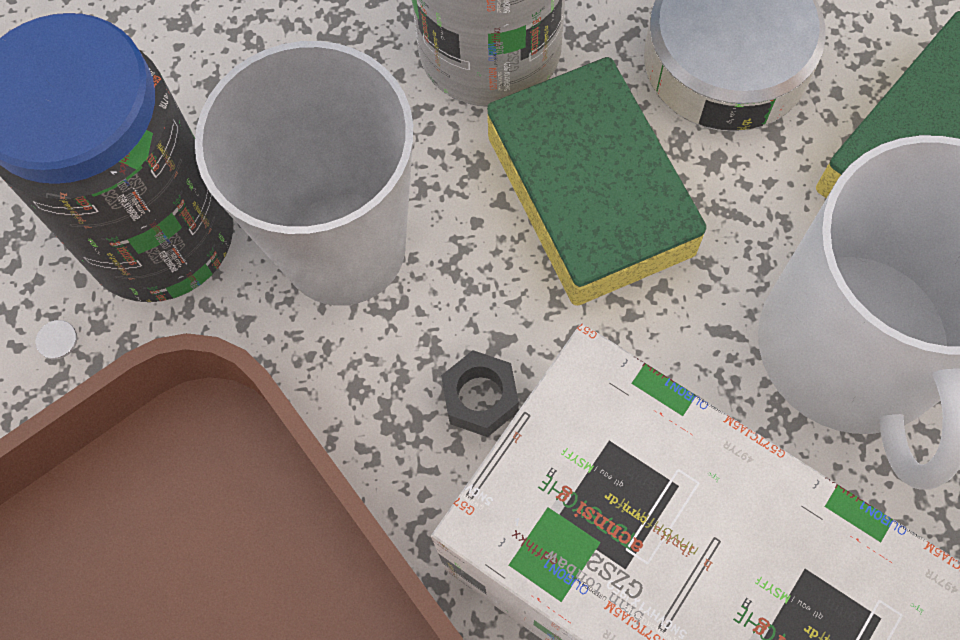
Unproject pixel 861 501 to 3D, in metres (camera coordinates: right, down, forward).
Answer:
(0.136, 0.065, 0.394)

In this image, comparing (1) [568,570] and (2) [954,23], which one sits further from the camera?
(2) [954,23]

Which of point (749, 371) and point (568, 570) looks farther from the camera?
point (749, 371)

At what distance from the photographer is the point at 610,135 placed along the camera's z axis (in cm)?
52.2

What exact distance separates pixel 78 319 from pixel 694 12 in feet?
1.090

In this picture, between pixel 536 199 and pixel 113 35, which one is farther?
pixel 536 199

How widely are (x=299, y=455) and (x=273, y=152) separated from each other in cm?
13.7

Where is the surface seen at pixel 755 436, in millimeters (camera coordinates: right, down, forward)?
(100, 42, 404)

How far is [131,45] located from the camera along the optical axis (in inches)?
16.63

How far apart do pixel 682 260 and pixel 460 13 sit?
155mm

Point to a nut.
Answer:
[474,370]

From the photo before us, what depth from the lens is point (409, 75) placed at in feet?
1.877

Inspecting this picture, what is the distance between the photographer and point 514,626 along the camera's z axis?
476 millimetres

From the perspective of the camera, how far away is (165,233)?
0.473 metres

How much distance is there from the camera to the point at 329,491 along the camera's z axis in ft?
1.625

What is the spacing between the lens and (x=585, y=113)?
1.727ft

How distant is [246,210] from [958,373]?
294mm

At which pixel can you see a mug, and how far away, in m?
[897, 284], 0.521 m

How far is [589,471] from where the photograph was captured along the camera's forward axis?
40.1 cm
